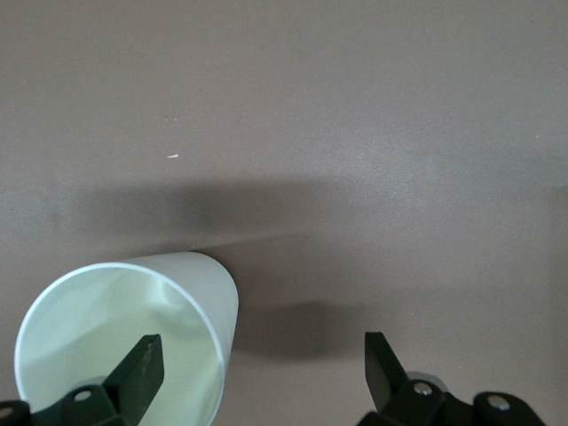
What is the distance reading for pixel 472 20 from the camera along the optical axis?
183 millimetres

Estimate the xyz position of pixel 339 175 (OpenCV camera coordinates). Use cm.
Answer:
(3.0, -2.2, 19.2)

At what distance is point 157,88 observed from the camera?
19.4 centimetres

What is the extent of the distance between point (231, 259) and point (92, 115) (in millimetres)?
115

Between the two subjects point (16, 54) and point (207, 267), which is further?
point (16, 54)

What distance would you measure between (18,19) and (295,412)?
0.278 metres

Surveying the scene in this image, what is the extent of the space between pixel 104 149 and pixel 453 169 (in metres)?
0.198

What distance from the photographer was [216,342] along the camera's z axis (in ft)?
0.391

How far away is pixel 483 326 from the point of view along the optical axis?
0.192 meters

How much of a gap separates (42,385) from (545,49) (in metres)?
0.283

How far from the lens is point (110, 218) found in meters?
0.200

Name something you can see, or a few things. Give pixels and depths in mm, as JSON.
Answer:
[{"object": "cup", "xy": [191, 293], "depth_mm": 122}]

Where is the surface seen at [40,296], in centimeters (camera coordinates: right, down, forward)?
(-8.8, 2.9, 12.1)

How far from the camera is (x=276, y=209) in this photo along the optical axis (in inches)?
7.66

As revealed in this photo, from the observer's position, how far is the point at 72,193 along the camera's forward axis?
20.0 centimetres

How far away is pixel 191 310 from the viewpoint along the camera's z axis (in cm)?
20.1

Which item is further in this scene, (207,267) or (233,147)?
(233,147)
